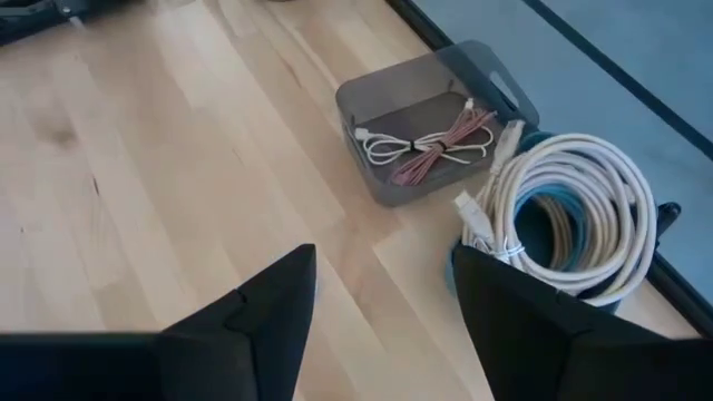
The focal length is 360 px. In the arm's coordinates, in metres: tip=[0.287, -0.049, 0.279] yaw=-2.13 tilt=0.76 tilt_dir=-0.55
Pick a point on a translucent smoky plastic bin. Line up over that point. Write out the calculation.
Translucent smoky plastic bin: pixel (402, 101)
Spot straight below the gripper: (368, 323)
Error right in the image: about 0.049 m
Error up in the image: about 0.283 m
Image right, in the arm's axes = (cos(yaw), sin(yaw)) = (cos(-2.13), sin(-2.13)) = (-0.531, -0.848)
Image up, in the arm's axes = (-sin(yaw), cos(yaw)) = (0.848, -0.531)
Move = error right * image right + error up * image up = 0.049 * (-0.531, -0.848) + 0.283 * (0.848, -0.531) = (0.214, -0.192) m
Target = tip + move = (0.287, -0.049) + (0.214, -0.192) = (0.501, -0.241) m
Distance to move = sqrt(0.214^2 + (-0.192)^2) = 0.288 m
Lined up already (within 0.02 m)? 0.288 >= 0.02, so no
